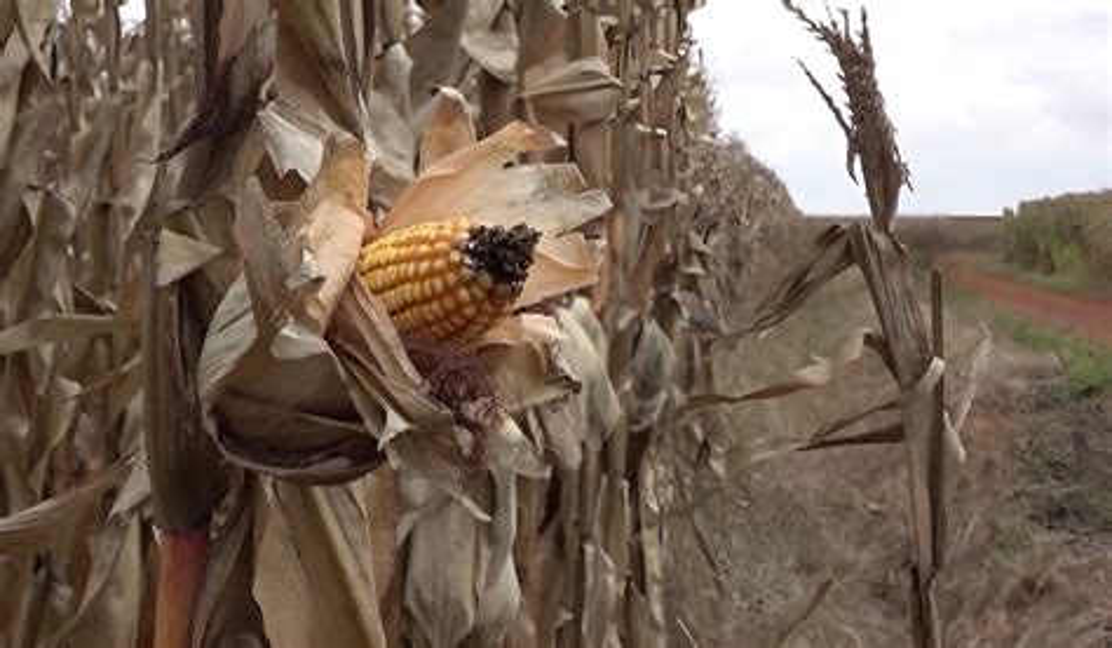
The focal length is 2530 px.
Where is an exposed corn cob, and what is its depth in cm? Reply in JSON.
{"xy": [449, 275], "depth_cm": 113.2}
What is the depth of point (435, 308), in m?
1.155
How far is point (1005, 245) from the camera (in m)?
1.494
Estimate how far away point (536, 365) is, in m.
1.269
